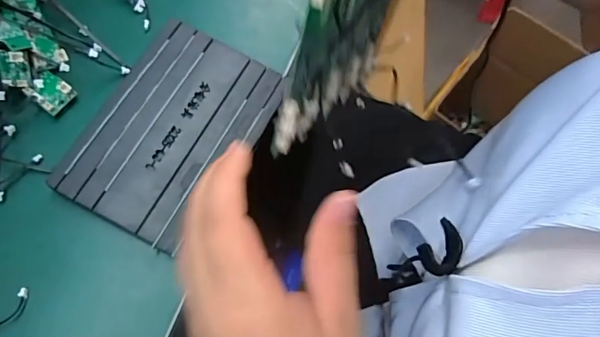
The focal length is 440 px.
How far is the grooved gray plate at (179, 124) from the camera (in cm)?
28.8
